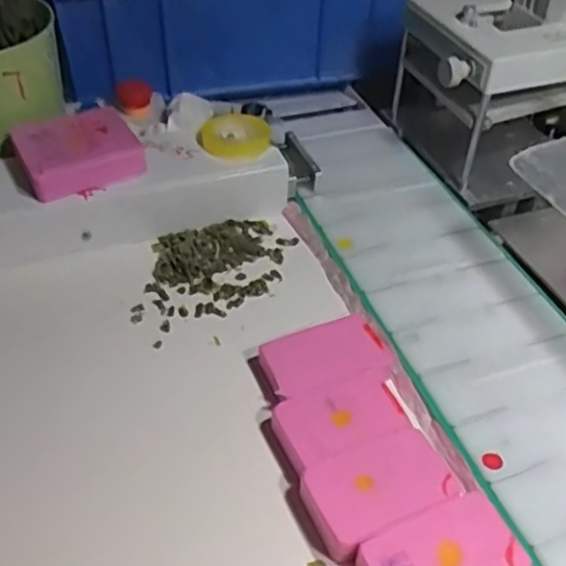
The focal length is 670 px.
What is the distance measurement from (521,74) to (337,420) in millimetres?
293

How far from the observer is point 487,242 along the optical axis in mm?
496

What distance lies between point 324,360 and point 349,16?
1.291ft

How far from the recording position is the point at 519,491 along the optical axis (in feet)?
1.13

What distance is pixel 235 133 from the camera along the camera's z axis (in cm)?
51.4

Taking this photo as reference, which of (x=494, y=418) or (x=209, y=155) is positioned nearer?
(x=494, y=418)

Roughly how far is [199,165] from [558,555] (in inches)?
13.42

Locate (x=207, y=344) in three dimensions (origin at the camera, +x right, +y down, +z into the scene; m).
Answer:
(-0.049, 0.040, 0.429)

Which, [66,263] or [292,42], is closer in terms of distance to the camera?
[66,263]

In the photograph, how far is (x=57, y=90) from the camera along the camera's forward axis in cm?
55.4

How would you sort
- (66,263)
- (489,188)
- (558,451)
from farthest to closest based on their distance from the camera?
(489,188)
(66,263)
(558,451)

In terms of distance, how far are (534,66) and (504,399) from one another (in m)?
0.25

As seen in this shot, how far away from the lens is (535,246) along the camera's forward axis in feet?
1.69

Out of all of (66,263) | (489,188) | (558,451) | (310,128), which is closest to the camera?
(558,451)

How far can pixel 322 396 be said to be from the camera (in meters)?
0.37

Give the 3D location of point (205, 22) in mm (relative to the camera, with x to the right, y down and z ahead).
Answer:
(-70, -233, 615)

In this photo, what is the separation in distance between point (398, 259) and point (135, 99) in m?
0.25

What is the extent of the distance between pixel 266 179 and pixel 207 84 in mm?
223

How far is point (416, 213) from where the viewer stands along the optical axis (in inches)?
20.30

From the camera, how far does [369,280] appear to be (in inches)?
18.08

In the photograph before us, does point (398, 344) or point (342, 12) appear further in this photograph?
point (342, 12)

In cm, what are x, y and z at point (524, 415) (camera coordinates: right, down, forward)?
(13.8, 7.6, 37.8)

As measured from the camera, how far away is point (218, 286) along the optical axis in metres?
0.46
